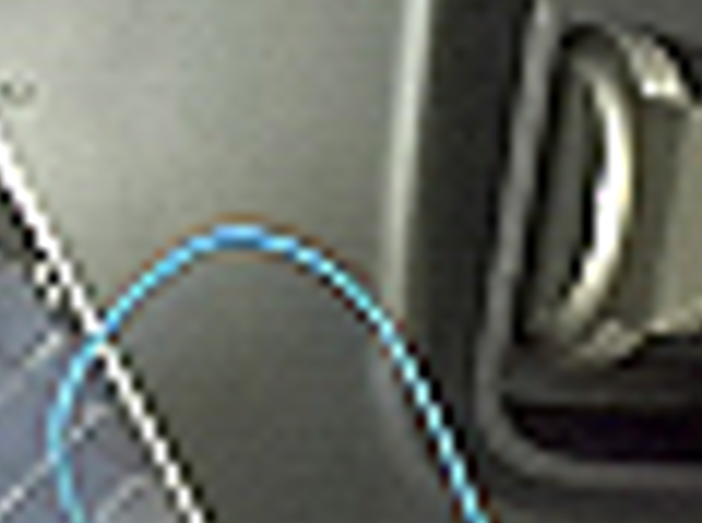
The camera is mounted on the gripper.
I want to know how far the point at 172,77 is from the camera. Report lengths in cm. 39.1 cm
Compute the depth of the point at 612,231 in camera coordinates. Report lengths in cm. 34.4 cm
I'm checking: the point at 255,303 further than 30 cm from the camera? Yes
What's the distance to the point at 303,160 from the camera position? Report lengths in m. 0.403 m
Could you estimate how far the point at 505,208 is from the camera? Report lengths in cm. 38.6 cm
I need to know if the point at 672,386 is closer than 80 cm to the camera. Yes
